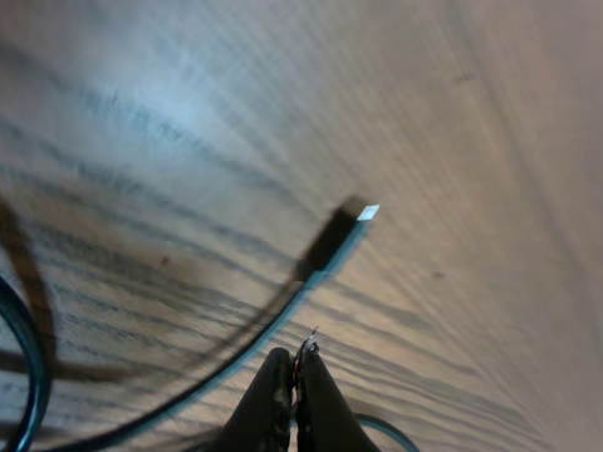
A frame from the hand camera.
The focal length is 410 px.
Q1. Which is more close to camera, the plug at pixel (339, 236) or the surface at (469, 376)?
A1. The plug at pixel (339, 236)

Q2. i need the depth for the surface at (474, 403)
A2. 247 millimetres

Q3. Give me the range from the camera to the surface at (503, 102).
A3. 176 millimetres

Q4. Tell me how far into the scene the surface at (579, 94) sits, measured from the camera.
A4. 206 millimetres

